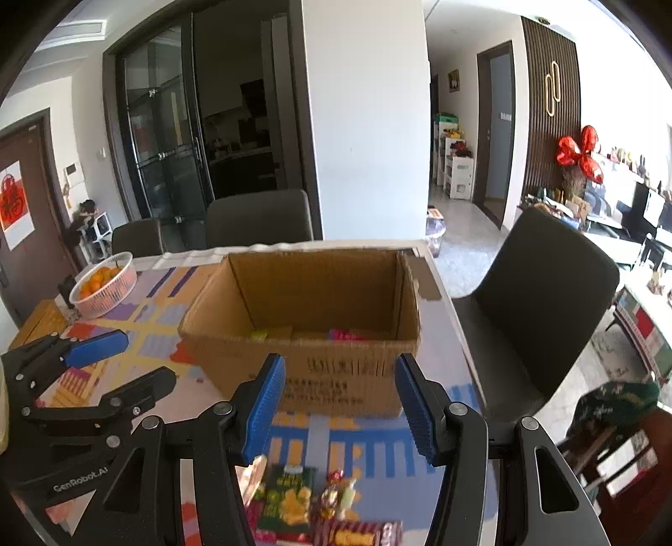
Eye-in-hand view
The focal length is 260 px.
[request] Can you tell how far the point at (x=418, y=222) is from the camera in m? A rough figure will do.
[reply] Somewhere near 1.4m.
[request] Tell me if the point at (x=228, y=274) is beyond 0.4m from the camera.
[reply] no
[request] Next: the point at (x=479, y=252) or the point at (x=215, y=160), which is closer to the camera?
[reply] The point at (x=479, y=252) is in front.
[request] In terms of distance from the camera, by what margin does the point at (x=461, y=233) exceed the point at (x=185, y=187) in m? A rough figure will do.
[reply] The point at (x=461, y=233) sits 0.8m further back.
[request] Tell me the distance between the camera and the point at (x=236, y=178). Answer in m. A rough figure will do.
[reply] Roughly 3.1m from the viewpoint.
